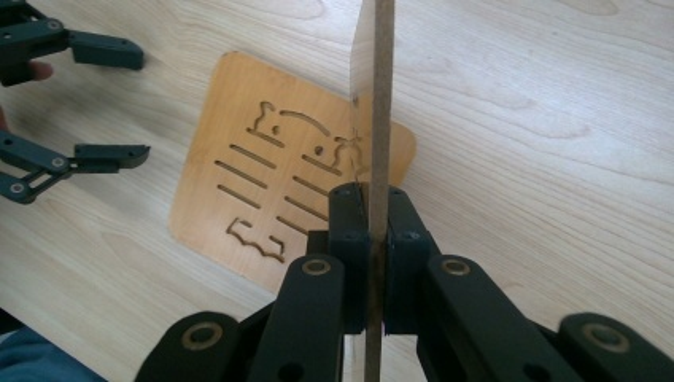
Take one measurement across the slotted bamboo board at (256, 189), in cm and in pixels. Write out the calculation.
True size ≈ 14.0 cm
Endpoints: (220, 263), (310, 84)
Apparent size = √((310 − 220)² + (263 − 84)²) = 200 px
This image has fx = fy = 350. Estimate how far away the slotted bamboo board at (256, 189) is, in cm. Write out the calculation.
Depth = focal length × true size / apparent size = 350 × 14.0 / 200 = 24.5 cm
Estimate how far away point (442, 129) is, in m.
0.21
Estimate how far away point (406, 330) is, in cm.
8.0
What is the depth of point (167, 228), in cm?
26.4
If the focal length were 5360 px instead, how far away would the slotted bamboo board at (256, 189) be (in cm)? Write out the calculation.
Depth = focal length × true size / apparent size = 5360 × 14.0 / 200 = 375.2 cm
